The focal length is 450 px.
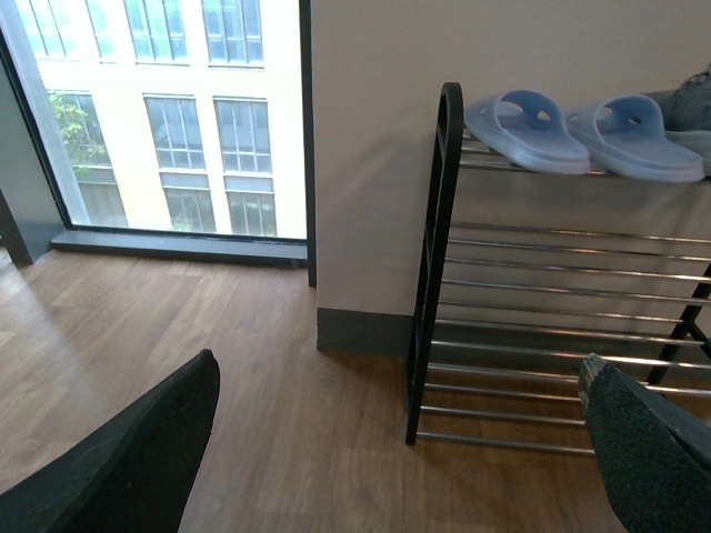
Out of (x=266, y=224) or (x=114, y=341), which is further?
(x=266, y=224)

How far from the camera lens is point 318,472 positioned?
67.9cm

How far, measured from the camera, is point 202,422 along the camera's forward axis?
9.0 centimetres

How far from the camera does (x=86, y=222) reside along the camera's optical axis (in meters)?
1.47

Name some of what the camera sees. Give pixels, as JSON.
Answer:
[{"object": "window", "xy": [168, 111]}]

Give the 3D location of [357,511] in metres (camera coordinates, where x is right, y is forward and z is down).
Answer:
(0.003, 0.630, 0.341)

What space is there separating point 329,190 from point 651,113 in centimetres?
43.9

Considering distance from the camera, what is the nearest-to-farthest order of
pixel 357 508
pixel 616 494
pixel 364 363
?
pixel 616 494, pixel 357 508, pixel 364 363

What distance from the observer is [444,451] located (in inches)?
28.11

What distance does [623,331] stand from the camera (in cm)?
83.5

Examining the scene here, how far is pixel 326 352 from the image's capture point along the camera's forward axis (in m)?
0.90

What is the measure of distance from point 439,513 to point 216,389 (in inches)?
25.09

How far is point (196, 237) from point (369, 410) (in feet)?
2.80

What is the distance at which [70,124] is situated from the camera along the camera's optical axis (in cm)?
131.9

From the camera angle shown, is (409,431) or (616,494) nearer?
(616,494)

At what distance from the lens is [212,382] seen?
0.313ft

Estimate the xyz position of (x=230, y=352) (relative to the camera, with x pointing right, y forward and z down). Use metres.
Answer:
(-0.252, 0.897, 0.162)

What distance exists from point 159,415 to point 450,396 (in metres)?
0.78
